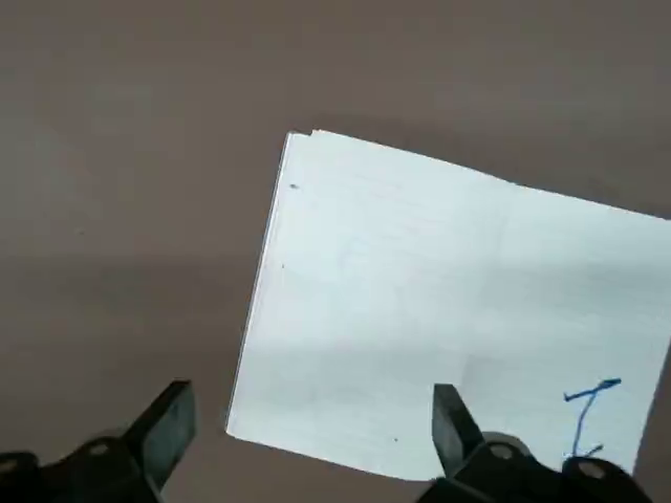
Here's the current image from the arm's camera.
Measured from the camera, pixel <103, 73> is 26.2 centimeters away.
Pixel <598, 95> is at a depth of 26.4 centimeters.
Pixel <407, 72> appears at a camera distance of 26.3 centimeters.
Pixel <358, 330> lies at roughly 27.4 centimeters from the camera.
